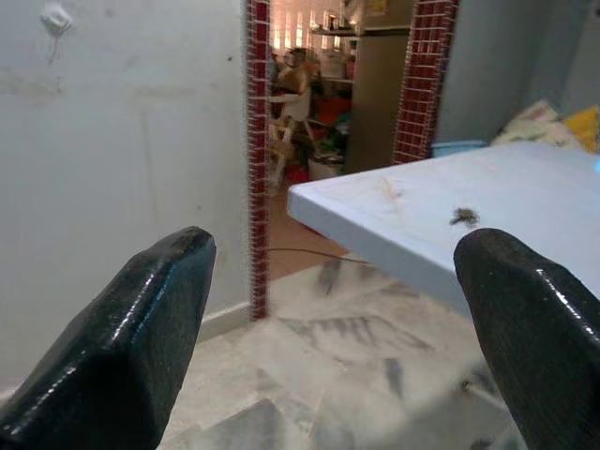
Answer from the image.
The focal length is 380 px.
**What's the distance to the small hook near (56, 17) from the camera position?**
80.2 centimeters

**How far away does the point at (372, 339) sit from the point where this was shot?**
130.3 centimeters

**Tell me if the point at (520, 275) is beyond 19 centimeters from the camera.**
no

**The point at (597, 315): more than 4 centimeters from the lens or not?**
yes

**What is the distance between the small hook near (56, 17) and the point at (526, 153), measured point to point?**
107.9 centimeters

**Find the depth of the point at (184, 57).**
96.4 centimeters

